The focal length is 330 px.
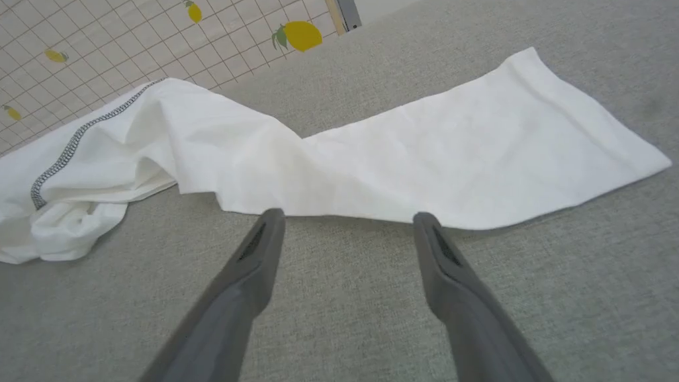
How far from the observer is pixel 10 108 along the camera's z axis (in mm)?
827

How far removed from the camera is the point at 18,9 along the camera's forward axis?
67.4cm

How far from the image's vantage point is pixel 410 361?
5.25 inches

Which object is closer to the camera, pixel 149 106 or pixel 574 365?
pixel 574 365

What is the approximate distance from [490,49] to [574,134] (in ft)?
0.331

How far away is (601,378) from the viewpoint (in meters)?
0.111

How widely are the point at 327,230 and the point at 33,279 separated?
25.6cm

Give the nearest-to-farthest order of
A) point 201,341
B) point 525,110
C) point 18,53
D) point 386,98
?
1. point 201,341
2. point 525,110
3. point 386,98
4. point 18,53

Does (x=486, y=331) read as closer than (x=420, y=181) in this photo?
Yes

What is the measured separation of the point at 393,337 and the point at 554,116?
0.490 ft

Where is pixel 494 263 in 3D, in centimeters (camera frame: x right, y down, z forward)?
(6.9, 3.3, 14.6)

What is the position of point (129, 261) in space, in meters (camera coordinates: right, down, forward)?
(-0.152, 0.051, 0.230)

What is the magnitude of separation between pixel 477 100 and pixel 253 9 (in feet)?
2.355

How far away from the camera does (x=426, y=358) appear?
0.133 metres

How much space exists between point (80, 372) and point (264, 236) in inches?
7.30

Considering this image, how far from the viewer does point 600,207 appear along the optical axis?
0.145 m

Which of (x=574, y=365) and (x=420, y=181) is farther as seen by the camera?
(x=420, y=181)

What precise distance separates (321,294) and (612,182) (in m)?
0.149

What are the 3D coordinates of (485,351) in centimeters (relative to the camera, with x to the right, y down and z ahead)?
(2.8, 3.1, 6.2)

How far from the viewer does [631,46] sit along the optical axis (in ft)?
0.648

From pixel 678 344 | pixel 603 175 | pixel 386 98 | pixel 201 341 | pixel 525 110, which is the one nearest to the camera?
pixel 201 341

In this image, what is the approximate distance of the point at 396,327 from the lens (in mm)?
144

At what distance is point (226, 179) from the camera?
0.712 ft
